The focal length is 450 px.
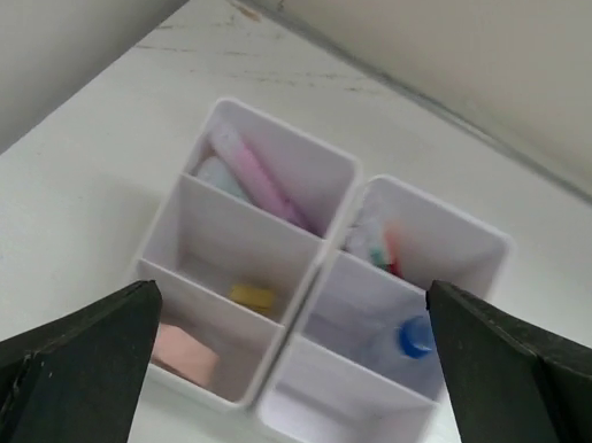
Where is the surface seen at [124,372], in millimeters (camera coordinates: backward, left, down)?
(-122, 47, 41)

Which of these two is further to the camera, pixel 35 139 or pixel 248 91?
pixel 248 91

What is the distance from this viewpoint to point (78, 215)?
360mm

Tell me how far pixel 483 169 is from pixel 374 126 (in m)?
0.124

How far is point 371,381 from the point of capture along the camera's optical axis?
10.19 inches

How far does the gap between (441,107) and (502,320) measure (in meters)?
0.448

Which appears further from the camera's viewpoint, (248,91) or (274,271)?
(248,91)

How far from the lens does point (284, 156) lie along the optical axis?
28.8 centimetres

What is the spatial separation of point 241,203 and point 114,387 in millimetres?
157

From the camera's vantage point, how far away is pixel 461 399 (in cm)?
11.7

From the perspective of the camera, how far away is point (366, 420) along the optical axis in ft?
1.039

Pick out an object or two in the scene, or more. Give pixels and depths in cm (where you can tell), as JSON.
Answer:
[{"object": "blue-capped clear bottle", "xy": [415, 335]}, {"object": "pink highlighter", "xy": [253, 171], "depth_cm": 29.0}, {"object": "pink eraser", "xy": [184, 352], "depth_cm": 27.0}]

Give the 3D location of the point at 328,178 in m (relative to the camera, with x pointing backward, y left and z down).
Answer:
(-0.286, -0.021, -0.027)

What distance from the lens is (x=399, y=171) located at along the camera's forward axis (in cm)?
44.4

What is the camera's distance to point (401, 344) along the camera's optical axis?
25.7 cm

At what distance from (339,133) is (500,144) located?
189 millimetres

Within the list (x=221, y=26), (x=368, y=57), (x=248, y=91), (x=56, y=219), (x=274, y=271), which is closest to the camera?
(x=274, y=271)

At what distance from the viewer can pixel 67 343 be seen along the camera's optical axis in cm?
9.4
